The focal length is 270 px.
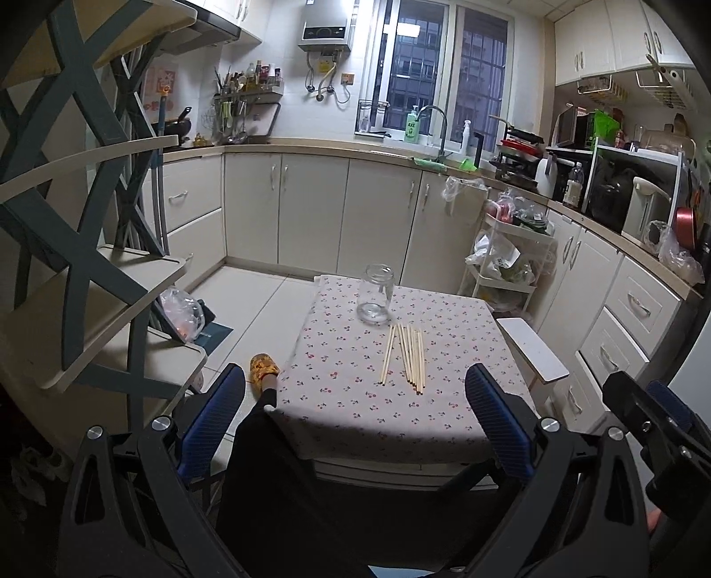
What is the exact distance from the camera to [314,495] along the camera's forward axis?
13.63 inches

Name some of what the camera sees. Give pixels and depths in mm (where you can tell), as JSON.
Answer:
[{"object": "empty glass jar", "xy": [376, 294]}, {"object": "chopsticks", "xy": [405, 354], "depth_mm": 587}]

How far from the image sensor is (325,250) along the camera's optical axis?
158.8 cm

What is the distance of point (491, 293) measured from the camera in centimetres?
134.3

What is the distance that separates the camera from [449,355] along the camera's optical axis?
59.8cm

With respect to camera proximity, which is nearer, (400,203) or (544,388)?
(544,388)

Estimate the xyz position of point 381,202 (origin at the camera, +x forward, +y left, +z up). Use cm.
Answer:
(140.0, -14.5, 46.2)

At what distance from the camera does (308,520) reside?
0.292 metres

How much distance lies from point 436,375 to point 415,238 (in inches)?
41.41

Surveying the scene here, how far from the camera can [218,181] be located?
4.571 feet

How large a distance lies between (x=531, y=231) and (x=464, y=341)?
2.634 feet

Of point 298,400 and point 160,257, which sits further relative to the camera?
point 298,400

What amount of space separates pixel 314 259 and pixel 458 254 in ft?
2.763

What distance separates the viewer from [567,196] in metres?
1.061

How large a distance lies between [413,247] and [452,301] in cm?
73.7

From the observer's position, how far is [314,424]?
41.5 centimetres

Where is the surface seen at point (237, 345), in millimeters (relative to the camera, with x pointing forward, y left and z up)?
(1129, 521, -252)

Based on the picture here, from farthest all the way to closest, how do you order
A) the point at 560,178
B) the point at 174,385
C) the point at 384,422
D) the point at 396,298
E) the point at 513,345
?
1. the point at 560,178
2. the point at 513,345
3. the point at 396,298
4. the point at 384,422
5. the point at 174,385
